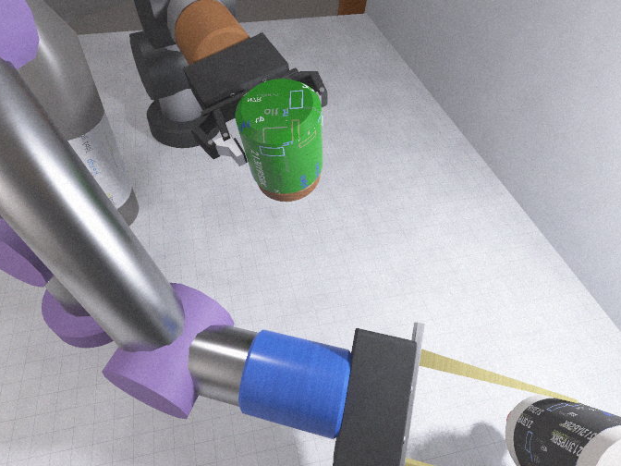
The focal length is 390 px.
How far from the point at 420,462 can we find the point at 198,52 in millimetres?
403

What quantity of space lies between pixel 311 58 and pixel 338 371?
69.8 centimetres

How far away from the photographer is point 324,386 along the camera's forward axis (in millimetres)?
279

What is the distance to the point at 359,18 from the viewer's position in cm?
94.3

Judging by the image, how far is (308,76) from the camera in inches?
14.84

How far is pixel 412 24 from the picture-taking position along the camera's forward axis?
30.98 inches

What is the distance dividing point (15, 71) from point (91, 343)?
283 millimetres

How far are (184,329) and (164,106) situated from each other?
40.9 centimetres

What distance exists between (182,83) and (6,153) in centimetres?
38.0

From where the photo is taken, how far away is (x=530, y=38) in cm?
53.8

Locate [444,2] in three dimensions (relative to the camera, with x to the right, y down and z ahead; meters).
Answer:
(0.221, -0.385, 0.687)

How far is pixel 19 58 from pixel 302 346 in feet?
0.867

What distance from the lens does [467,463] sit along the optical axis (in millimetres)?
380

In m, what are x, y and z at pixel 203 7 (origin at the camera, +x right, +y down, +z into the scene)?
(-0.110, -0.229, 0.393)

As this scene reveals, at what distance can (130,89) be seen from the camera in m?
0.699

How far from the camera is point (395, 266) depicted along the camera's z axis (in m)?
0.510

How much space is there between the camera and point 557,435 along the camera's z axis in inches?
10.20

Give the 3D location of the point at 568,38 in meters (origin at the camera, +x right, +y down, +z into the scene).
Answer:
(0.295, -0.225, 0.489)
